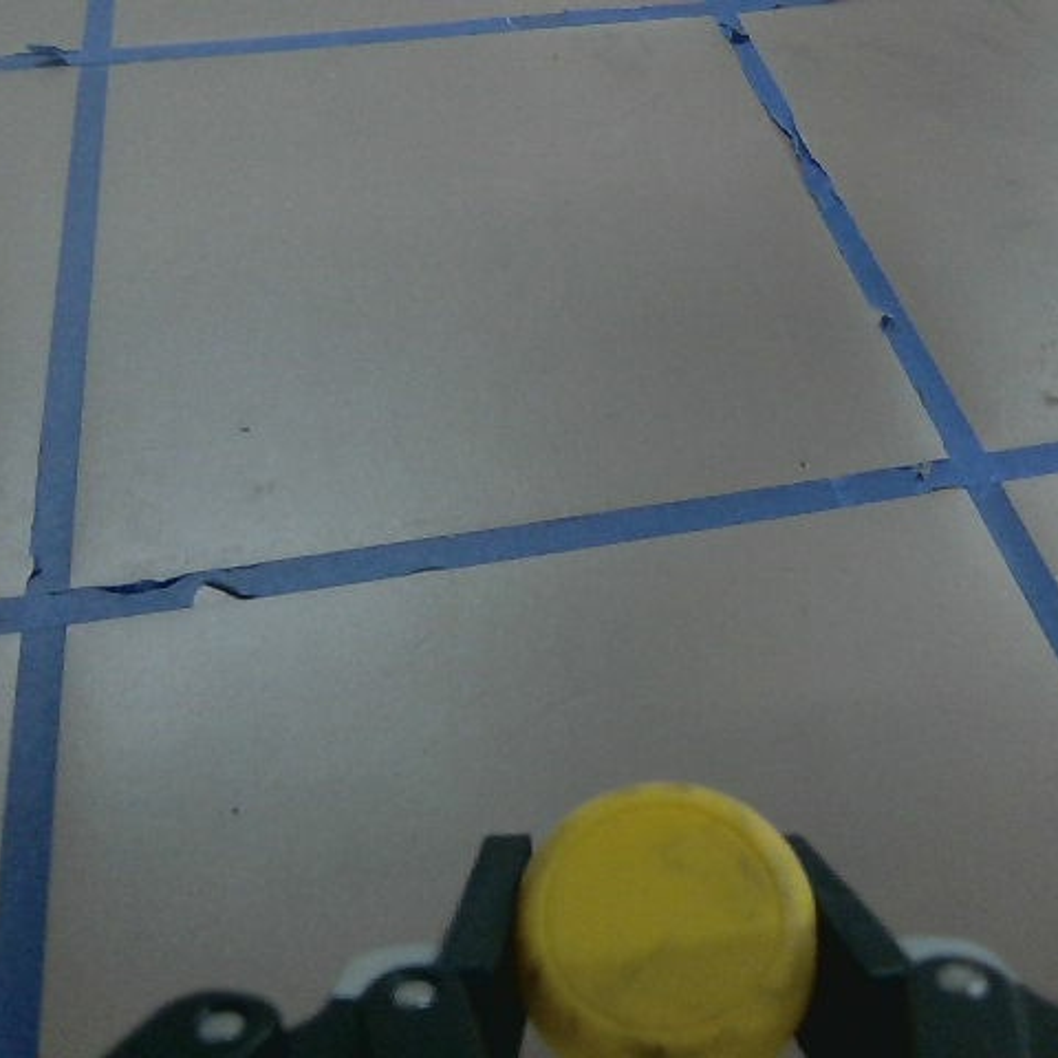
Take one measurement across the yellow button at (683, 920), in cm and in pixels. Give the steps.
Actual size ≈ 3.7 cm
Endpoints: (521, 920), (814, 920)
Apparent size = 814 - 521 = 293 px
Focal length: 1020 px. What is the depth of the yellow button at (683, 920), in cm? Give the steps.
Distance from the camera = focal length · actual size / apparent size = 1020 · 3.7 / 293 = 12.9 cm
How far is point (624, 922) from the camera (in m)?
0.13
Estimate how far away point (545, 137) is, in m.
0.36
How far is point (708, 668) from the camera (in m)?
0.24
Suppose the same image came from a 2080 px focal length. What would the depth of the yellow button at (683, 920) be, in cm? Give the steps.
Distance from the camera = focal length · actual size / apparent size = 2080 · 3.7 / 293 = 26.3 cm
